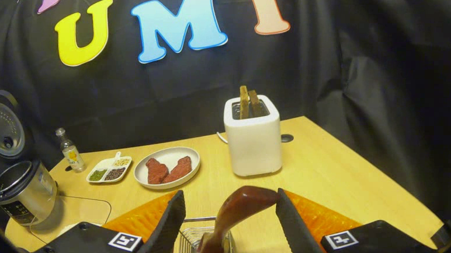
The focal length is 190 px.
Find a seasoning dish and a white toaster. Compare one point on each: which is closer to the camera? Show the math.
Seasoning dish: pixel (107, 171), depth ≈ 49.8 cm
White toaster: pixel (253, 140), depth ≈ 36.5 cm
Depths: 36.5 < 49.8
Answer: white toaster
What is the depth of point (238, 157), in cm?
39.1
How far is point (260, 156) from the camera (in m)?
0.380
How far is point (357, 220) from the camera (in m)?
0.206
